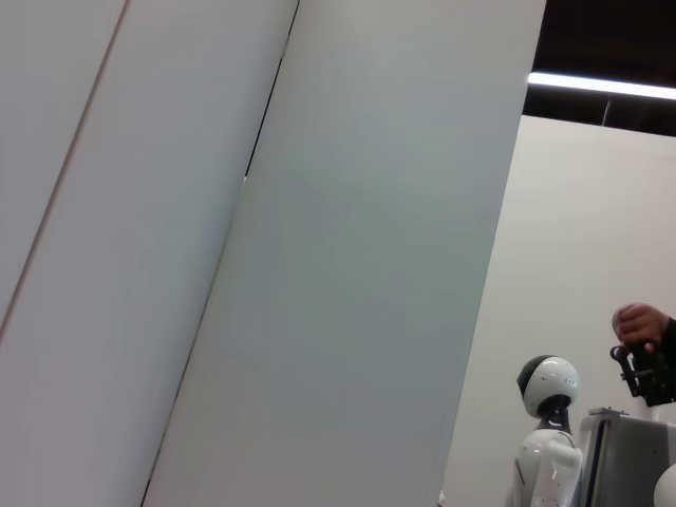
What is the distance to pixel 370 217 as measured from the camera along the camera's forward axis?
957mm

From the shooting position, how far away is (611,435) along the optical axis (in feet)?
6.282

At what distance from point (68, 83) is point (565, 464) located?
5.498 ft

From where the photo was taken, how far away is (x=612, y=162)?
3013 millimetres

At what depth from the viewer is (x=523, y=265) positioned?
2936 mm

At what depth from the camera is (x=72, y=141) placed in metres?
0.615

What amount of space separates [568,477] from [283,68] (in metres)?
1.387

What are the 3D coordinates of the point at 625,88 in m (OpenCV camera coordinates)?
(1.751, -1.000, 3.862)

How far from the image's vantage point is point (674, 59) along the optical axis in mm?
3576

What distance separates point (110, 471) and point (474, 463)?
217.1cm

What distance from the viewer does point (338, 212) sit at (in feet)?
3.177

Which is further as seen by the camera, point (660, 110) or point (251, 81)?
point (660, 110)

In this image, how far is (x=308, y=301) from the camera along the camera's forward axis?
0.942 meters

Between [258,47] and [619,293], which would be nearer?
[258,47]

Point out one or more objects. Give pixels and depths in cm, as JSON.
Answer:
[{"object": "wall panel", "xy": [317, 264], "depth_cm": 95.4}]

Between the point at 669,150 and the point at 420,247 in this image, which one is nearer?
the point at 420,247

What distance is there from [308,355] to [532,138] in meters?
2.505

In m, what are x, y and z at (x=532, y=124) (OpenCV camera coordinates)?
(0.975, -0.638, 3.127)
